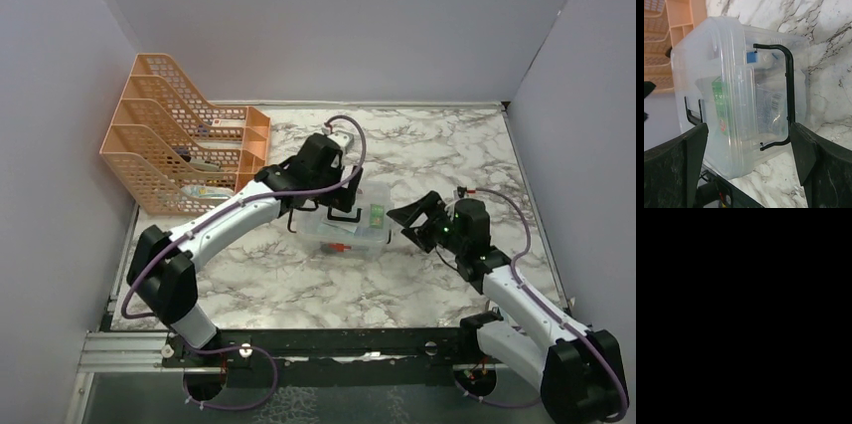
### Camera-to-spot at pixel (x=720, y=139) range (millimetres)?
191 mm

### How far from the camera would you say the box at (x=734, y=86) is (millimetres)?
159 mm

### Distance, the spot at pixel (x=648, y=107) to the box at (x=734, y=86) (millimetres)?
706 mm

